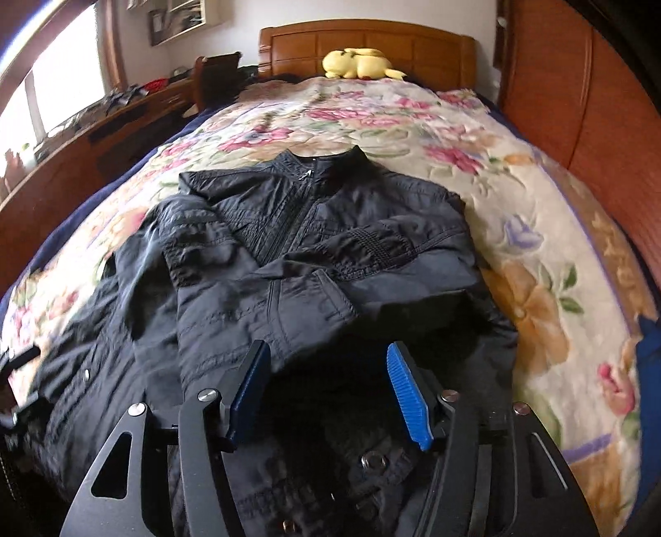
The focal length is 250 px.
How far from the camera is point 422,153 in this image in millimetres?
491

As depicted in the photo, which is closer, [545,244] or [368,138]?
[545,244]

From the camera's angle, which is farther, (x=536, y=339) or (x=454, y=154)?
(x=454, y=154)

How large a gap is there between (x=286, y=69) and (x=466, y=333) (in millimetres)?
1841

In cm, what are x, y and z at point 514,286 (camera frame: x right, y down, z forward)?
(22.2, 0.6, 25.6)

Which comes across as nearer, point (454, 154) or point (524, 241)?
point (524, 241)

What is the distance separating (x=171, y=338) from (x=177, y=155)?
0.681 meters

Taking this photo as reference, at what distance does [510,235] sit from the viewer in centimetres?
31.7

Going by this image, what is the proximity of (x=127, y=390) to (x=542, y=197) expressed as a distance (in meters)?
0.701

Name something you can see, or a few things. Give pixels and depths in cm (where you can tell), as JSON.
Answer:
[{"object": "yellow plush toy", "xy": [359, 64], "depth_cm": 101.7}, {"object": "desk", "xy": [103, 136]}]

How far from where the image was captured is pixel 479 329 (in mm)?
197

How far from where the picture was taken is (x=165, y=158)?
2.007 feet

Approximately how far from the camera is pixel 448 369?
17.6cm

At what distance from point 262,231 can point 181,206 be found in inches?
5.45

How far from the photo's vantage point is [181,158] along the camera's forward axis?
1.917 ft

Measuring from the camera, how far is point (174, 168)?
53.9cm

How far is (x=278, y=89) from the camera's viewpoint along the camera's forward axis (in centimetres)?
110.6

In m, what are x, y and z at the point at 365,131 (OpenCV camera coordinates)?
(0.089, -0.400, 0.597)
